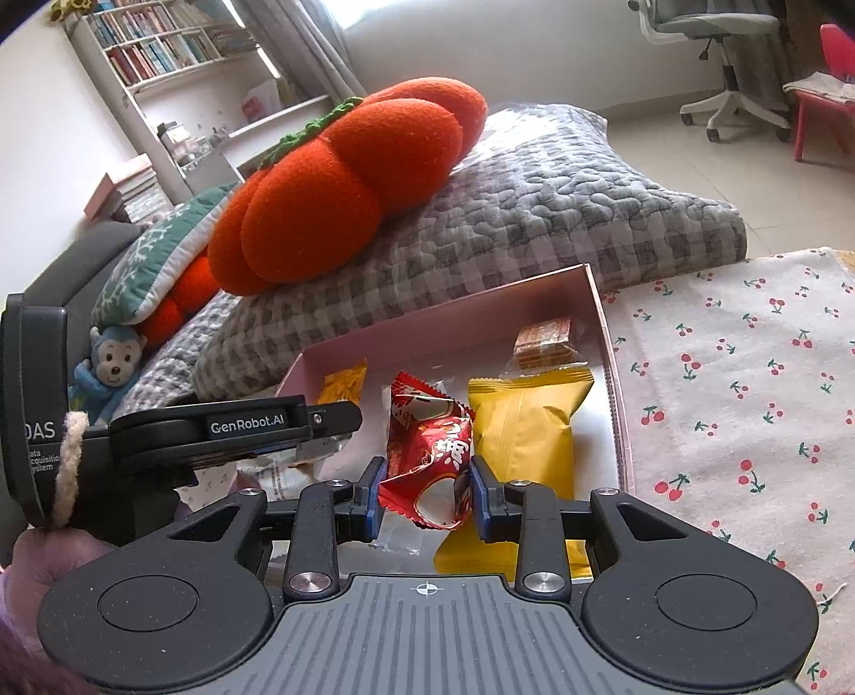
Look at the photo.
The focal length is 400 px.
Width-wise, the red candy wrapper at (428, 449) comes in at 3.0 centimeters.
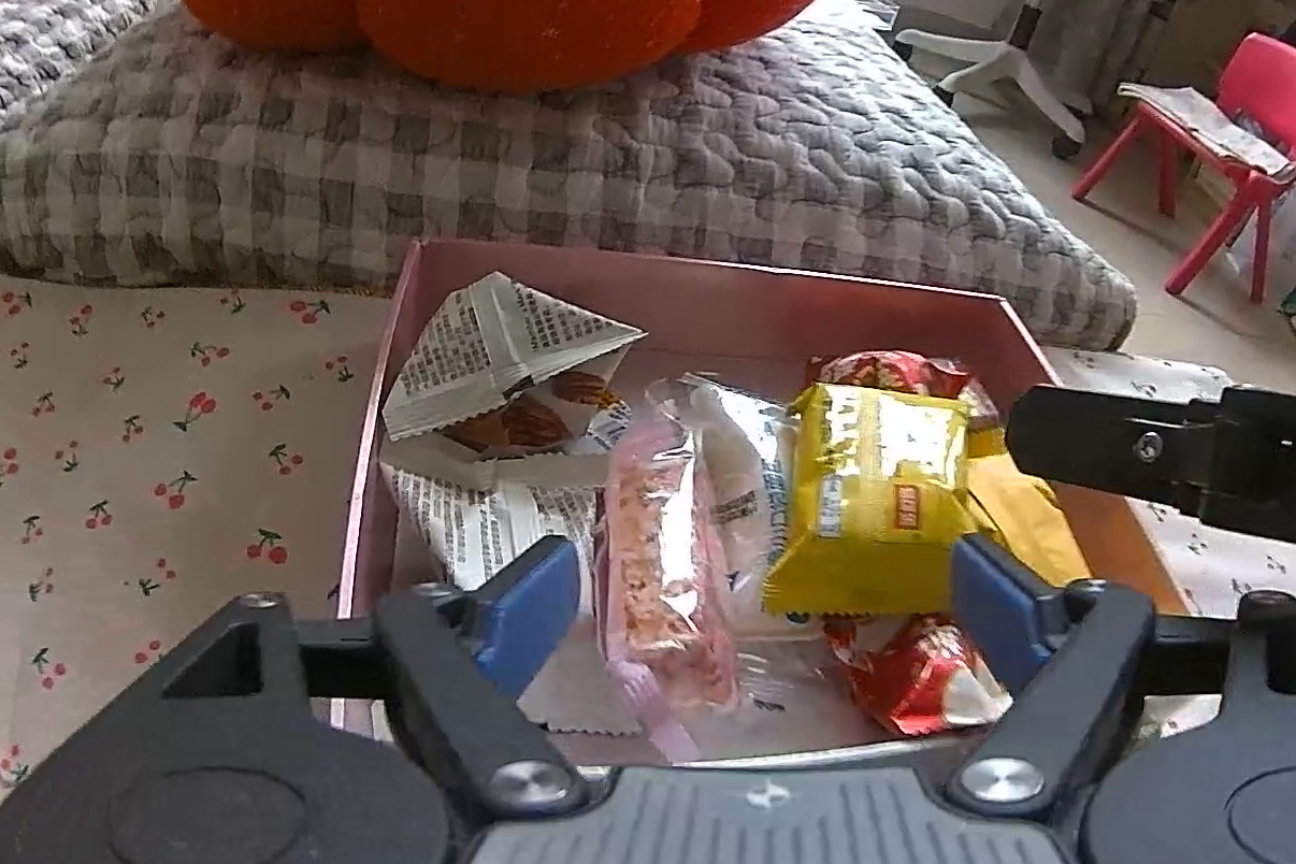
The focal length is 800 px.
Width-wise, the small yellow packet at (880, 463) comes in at 5.5 centimeters.
